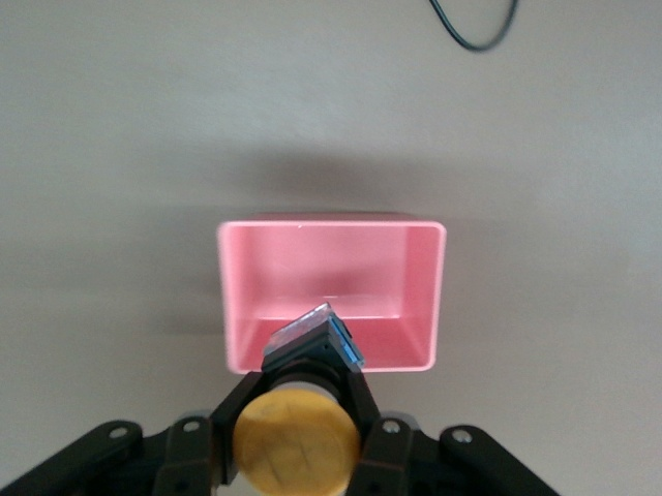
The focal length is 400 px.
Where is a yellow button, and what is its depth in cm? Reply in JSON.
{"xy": [295, 441], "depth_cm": 11.8}
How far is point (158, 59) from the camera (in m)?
0.289
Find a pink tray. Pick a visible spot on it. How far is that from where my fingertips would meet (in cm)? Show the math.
Where the fingertips would meet: pixel (307, 395), depth: about 16.4 cm
Pink tray: pixel (370, 264), depth: about 33.5 cm
Ahead = object depth - fingertip depth = 33.5 - 16.4 = 17.1 cm
Right of the fingertips: about 4.2 cm
Down from the fingertips: about -4.8 cm
Total distance = sqrt(ahead^2 + right^2 + down^2) = sqrt(17.1^2 + 4.2^2 + (-4.8)^2) = 18.3 cm
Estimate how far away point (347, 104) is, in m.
0.304
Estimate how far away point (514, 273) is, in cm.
34.6
